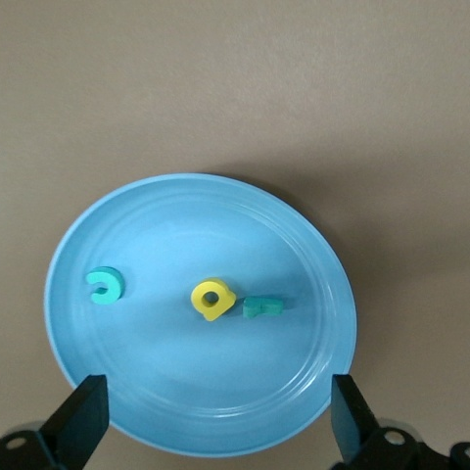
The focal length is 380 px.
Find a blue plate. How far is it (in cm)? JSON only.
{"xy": [310, 255], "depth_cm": 22.8}
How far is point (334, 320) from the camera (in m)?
0.238
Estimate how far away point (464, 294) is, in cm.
24.6
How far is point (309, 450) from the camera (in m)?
0.287
